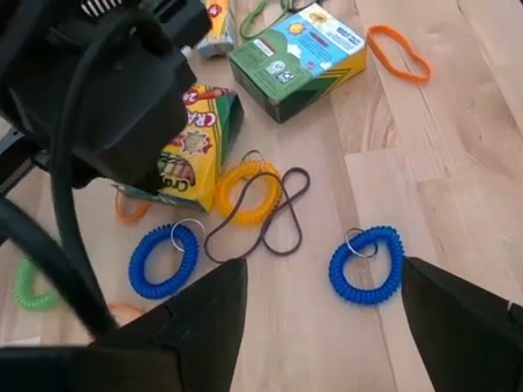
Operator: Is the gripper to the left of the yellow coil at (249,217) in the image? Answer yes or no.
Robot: No.
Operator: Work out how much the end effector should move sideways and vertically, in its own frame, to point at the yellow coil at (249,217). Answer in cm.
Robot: Left: 4.2 cm and down: 4.3 cm.
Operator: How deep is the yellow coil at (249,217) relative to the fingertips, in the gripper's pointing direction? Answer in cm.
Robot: 16.0 cm.
